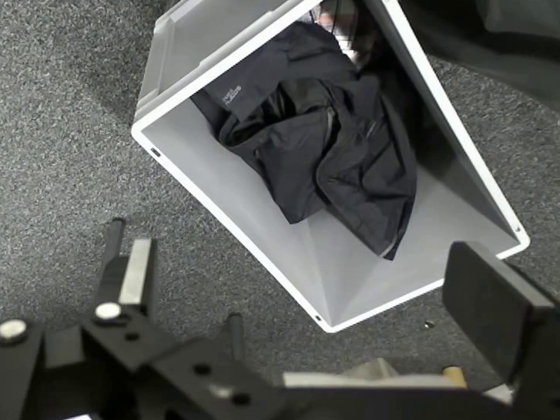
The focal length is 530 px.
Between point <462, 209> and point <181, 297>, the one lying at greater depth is point <181, 297>.
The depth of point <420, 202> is 117 centimetres.
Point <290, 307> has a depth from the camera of 214 centimetres.
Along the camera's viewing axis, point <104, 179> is 166 centimetres out.
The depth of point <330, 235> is 124 centimetres.
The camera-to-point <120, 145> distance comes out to 159 centimetres.
